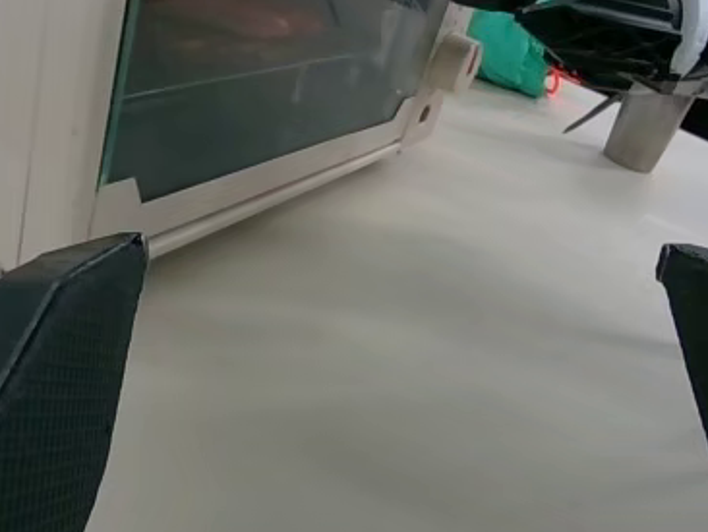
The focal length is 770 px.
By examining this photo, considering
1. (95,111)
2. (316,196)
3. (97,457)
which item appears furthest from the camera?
(316,196)

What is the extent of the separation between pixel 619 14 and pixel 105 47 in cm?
22.8

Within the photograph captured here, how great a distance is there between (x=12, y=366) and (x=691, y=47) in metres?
0.333

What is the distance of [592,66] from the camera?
346 mm

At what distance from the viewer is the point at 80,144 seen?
0.220 meters

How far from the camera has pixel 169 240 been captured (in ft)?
0.960

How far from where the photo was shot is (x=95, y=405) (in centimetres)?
8.3

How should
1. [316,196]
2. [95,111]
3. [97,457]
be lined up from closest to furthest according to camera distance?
1. [97,457]
2. [95,111]
3. [316,196]

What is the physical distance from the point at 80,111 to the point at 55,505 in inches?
6.43

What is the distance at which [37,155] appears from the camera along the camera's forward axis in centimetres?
22.7

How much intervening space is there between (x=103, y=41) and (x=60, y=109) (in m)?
0.025

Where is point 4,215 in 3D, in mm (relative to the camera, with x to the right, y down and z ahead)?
(-113, -16, 245)

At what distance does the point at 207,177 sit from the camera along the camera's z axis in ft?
0.984

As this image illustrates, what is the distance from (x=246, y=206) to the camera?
334 mm

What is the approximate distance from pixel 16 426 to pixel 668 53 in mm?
334

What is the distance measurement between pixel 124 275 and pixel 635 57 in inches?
11.90

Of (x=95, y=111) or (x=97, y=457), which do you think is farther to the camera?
(x=95, y=111)

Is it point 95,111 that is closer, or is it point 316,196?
point 95,111

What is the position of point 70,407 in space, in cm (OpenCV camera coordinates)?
(-2.8, 1.4, 7.5)

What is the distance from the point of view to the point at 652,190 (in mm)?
616

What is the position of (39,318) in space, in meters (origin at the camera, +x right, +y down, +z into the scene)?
(-0.029, 0.005, 0.070)

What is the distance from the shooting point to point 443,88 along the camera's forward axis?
0.463 meters
